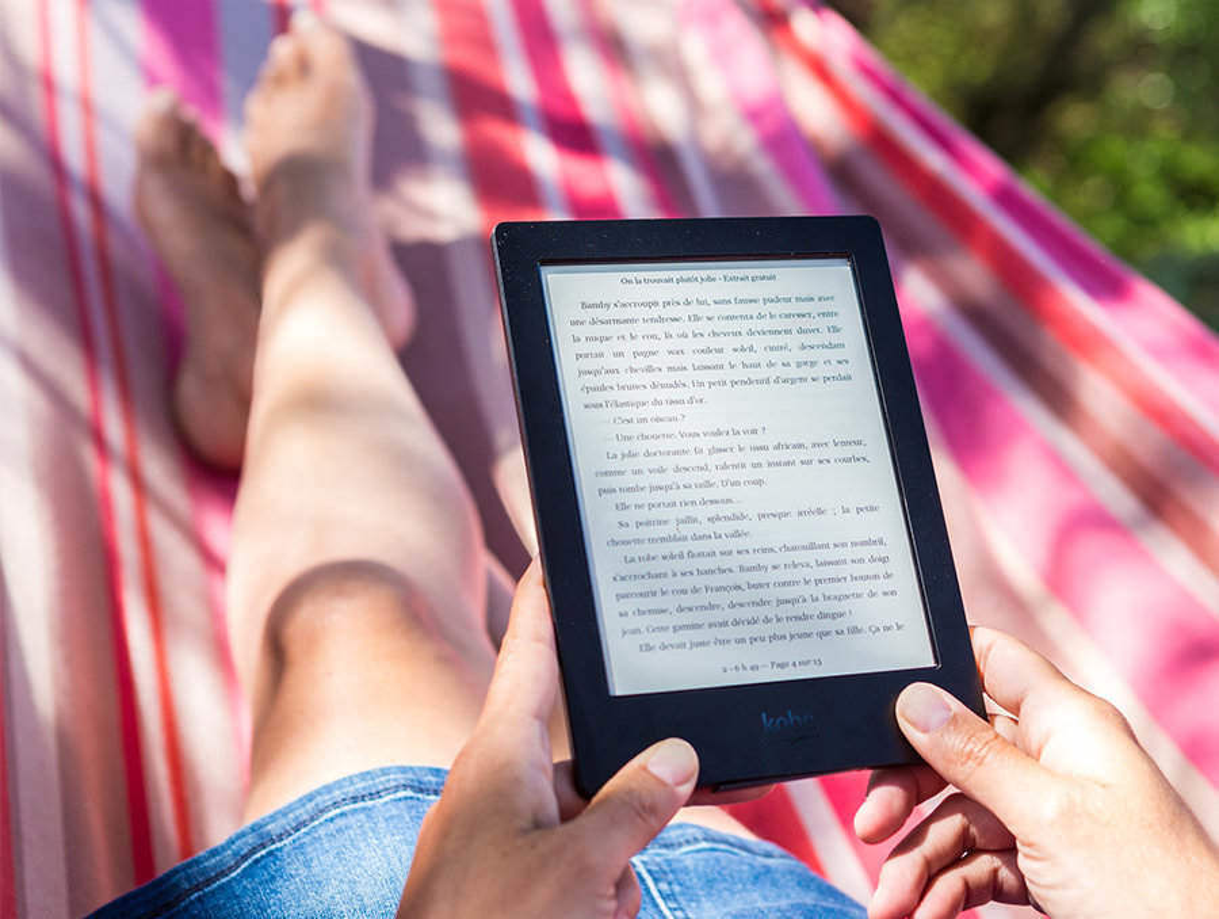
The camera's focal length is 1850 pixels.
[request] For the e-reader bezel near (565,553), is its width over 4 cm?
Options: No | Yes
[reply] Yes
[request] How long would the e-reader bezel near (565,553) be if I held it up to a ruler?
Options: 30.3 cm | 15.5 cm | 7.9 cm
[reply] 15.5 cm
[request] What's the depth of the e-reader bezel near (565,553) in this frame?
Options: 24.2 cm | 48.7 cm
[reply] 48.7 cm
